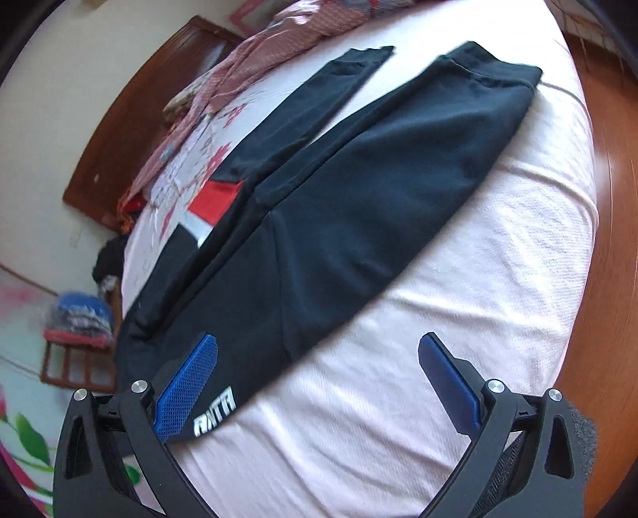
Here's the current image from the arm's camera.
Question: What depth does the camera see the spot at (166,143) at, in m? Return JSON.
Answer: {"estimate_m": 0.977}

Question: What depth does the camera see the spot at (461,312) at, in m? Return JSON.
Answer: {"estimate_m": 0.133}

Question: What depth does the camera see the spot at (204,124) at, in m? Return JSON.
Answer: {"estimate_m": 0.825}

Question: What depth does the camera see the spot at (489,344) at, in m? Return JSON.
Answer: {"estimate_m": 0.117}

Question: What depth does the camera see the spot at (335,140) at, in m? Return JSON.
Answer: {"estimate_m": 0.247}

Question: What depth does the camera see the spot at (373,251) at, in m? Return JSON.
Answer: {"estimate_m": 0.178}

